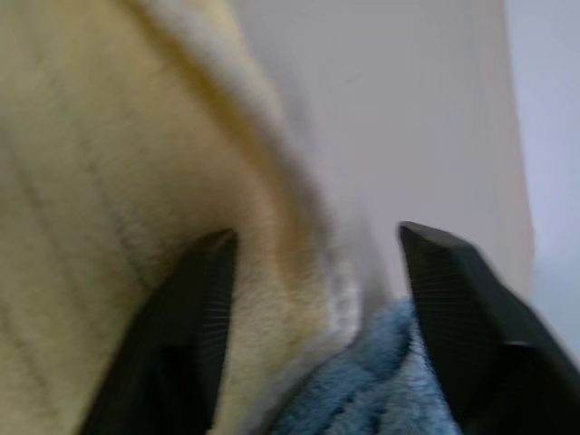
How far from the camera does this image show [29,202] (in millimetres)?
67

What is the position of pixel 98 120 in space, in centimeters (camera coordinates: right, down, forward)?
(-4.0, -2.0, 7.5)

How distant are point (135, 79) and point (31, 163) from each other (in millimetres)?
29

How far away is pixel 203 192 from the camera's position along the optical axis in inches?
3.56

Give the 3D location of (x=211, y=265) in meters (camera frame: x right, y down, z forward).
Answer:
(-0.015, 0.010, 0.073)

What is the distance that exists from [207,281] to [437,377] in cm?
5.6

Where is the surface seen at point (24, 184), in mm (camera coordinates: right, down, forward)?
(-49, -6, 66)

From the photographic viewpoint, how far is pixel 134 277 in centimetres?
7.9

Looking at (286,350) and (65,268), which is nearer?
(65,268)

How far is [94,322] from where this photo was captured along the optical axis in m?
0.073

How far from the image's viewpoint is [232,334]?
9.3 centimetres

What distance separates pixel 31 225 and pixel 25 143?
0.61 inches

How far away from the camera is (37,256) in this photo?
0.067 metres

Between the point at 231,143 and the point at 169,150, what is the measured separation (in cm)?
1.7

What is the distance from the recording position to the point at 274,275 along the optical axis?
0.105m

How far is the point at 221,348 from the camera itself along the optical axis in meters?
0.076

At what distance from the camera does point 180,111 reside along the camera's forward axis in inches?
3.38

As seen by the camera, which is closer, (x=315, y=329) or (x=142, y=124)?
(x=142, y=124)

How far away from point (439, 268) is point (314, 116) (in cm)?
7.2

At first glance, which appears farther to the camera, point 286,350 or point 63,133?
point 286,350

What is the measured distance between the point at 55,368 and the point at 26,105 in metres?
0.051
